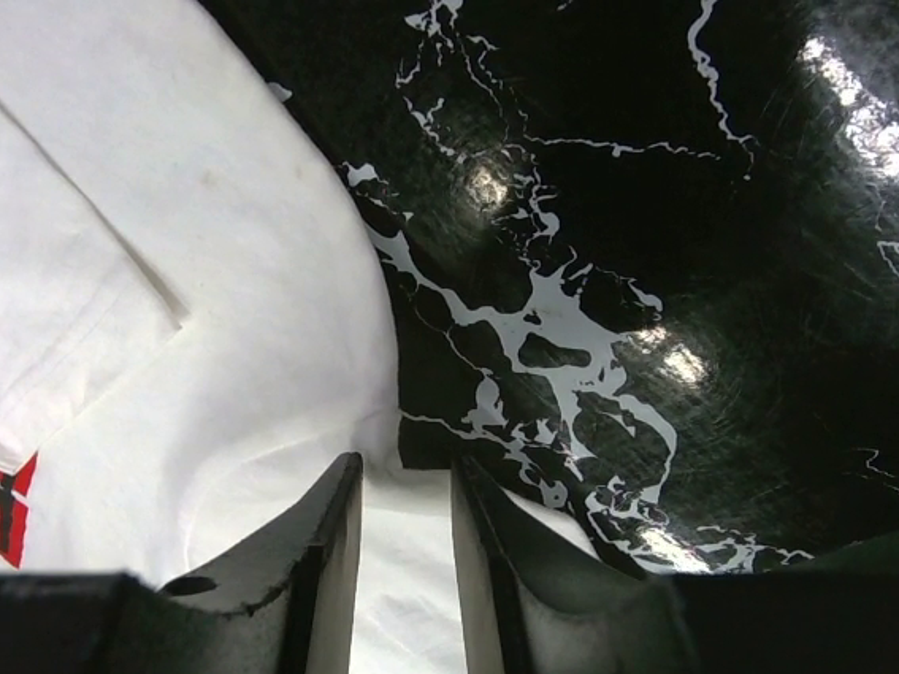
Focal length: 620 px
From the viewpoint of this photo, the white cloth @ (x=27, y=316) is 225 millimeters away.
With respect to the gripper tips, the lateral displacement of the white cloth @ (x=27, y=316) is 138 millimeters to the left.
